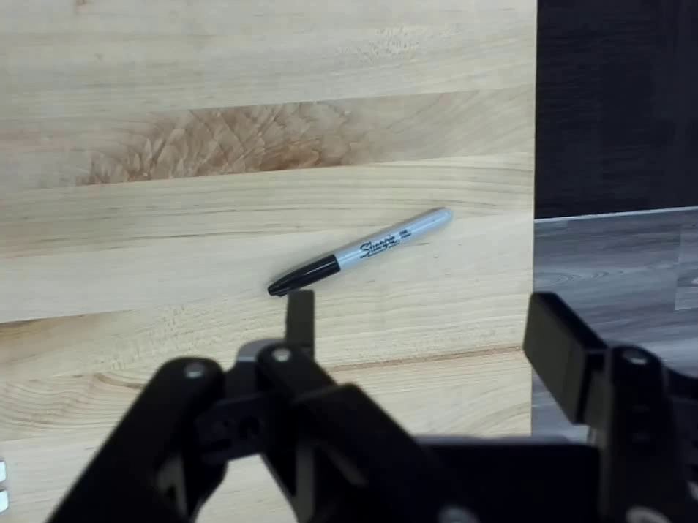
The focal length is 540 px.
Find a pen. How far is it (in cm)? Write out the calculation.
Pixel: (427, 222)
Edge pixels: (269, 291), (451, 211)
Size in pixels = sqrt((451 - 269)^2 + (291 - 211)^2) = 199 px
Real size ≈ 13.7 cm
Distance = focal length * real size / size in pixels = 540 * 13.7 / 199 = 37.2 cm
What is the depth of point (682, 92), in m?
1.316
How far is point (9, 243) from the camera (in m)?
0.346
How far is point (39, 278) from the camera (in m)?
0.353
